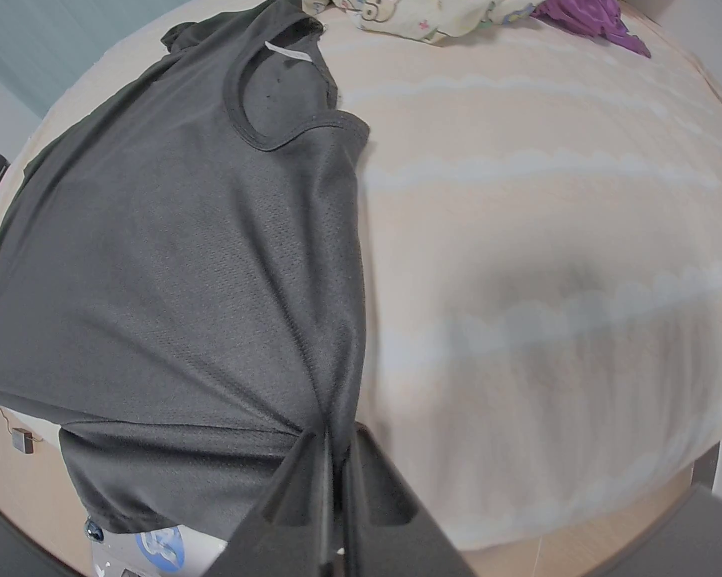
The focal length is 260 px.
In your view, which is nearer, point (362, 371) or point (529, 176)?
point (362, 371)

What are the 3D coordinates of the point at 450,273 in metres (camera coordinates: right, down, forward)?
(0.034, -0.006, 0.096)

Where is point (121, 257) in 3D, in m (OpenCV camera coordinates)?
(-0.134, -0.019, 0.108)

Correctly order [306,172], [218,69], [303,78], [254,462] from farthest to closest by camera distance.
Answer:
[218,69] → [303,78] → [306,172] → [254,462]

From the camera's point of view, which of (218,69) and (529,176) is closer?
(529,176)

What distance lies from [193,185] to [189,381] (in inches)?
3.96

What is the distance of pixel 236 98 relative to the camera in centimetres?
13.5

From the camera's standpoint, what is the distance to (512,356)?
85 mm

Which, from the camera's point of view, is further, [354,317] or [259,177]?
[259,177]

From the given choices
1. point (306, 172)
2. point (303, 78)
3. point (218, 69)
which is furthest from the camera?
point (218, 69)

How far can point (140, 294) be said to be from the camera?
0.099m

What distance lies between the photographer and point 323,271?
92mm

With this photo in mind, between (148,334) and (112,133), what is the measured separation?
0.246 meters

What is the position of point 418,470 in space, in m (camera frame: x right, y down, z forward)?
(0.021, 0.061, 0.076)

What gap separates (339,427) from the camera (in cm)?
7.5

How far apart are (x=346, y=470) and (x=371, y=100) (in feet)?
0.591

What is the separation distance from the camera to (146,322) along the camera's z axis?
0.094 m

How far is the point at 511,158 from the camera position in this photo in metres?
0.113

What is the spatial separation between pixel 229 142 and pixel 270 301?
102mm

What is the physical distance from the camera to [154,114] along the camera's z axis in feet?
0.505

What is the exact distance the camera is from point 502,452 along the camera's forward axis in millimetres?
75

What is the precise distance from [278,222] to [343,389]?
0.069 meters

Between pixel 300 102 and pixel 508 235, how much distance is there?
0.126 m
